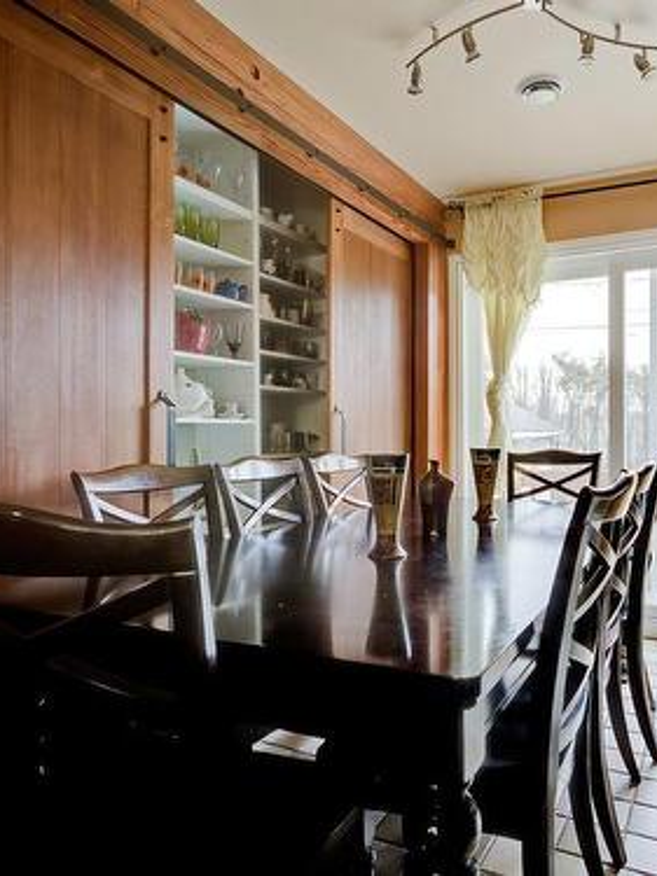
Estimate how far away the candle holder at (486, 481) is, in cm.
222.1
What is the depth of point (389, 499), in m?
1.661
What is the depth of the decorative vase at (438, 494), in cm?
196.3
